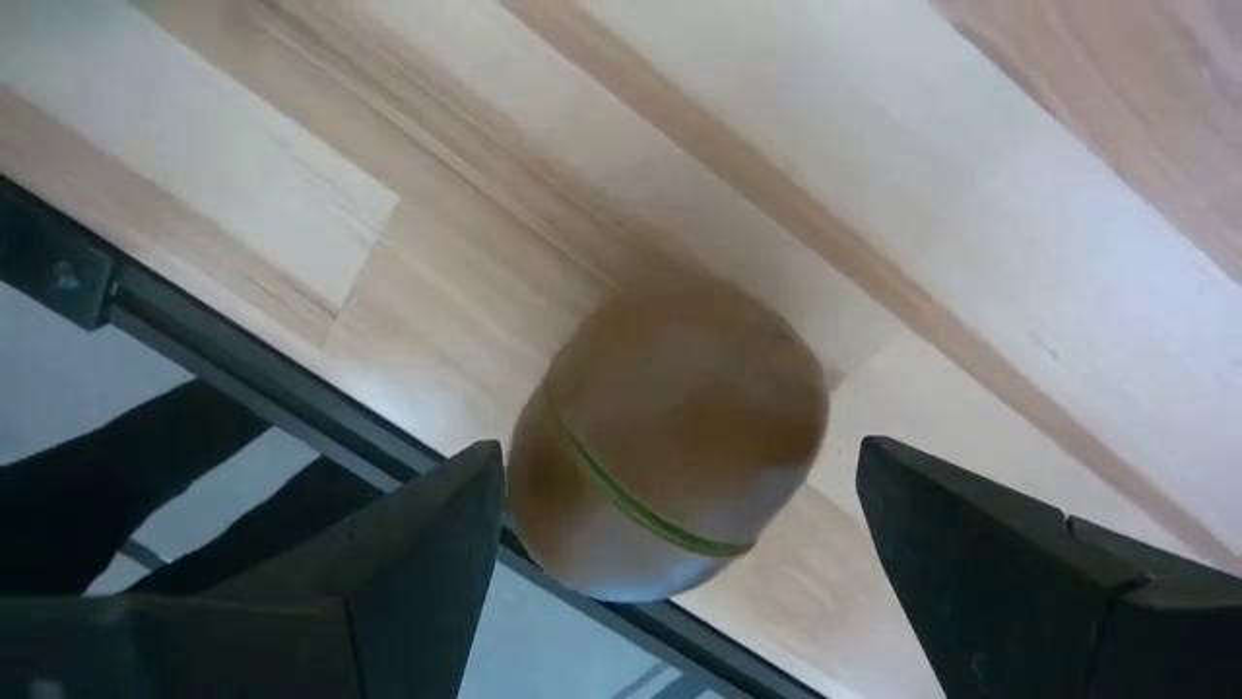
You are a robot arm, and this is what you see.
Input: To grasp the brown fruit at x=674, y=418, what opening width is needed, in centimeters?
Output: 6.5 centimeters
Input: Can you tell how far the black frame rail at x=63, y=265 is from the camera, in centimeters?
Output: 14.6 centimeters
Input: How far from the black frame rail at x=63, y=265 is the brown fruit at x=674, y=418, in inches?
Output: 5.9 inches
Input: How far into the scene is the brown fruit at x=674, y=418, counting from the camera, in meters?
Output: 0.104 meters
